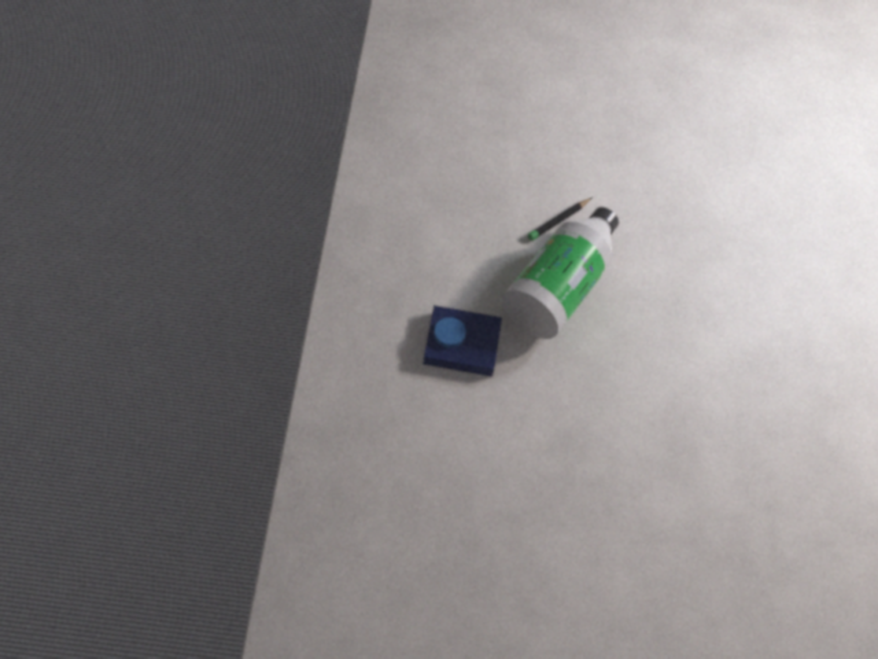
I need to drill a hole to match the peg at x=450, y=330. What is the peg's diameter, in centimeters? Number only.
3.1
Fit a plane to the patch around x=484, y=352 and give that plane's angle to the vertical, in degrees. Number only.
90
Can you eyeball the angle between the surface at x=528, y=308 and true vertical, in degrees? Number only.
0
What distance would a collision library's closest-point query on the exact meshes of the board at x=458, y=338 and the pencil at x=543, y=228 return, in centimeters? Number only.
11.0
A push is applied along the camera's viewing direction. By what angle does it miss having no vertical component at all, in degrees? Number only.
60
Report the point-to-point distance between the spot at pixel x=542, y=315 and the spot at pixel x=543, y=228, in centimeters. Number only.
13.7
